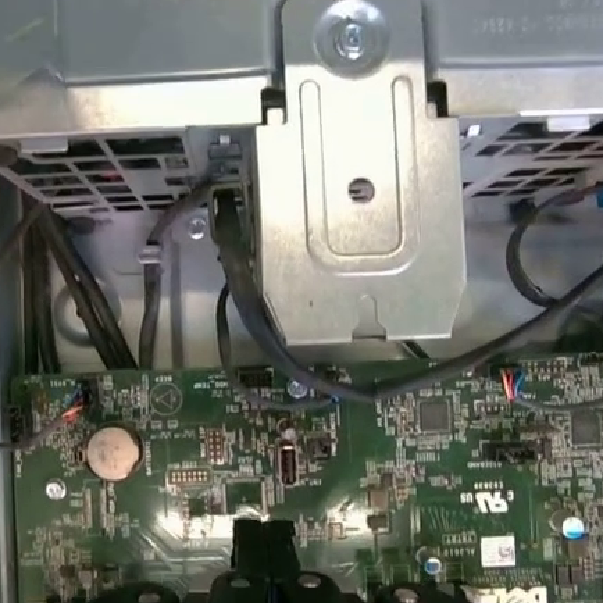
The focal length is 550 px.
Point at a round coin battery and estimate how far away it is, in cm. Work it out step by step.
Location: (114, 452)
Edges: (95, 474), (128, 431)
Apparent size = √((128 - 95)² + (474 - 431)²) = 54 px
True size ≈ 2.0 cm
Distance from the camera = focal length × true size / apparent size = 550 × 2.0 / 54 = 20.4 cm
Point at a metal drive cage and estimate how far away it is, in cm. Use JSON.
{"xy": [361, 170], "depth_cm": 13.0}
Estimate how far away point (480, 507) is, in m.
0.209
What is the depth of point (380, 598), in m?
0.108
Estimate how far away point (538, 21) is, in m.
0.130
